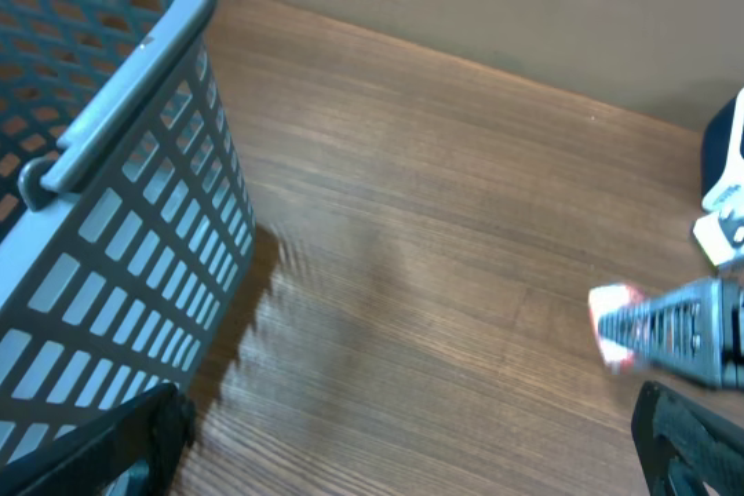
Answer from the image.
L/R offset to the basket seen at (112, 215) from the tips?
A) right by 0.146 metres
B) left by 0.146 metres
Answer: B)
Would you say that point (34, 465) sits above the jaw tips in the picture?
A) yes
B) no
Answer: B)
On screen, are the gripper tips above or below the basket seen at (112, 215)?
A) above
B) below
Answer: B)
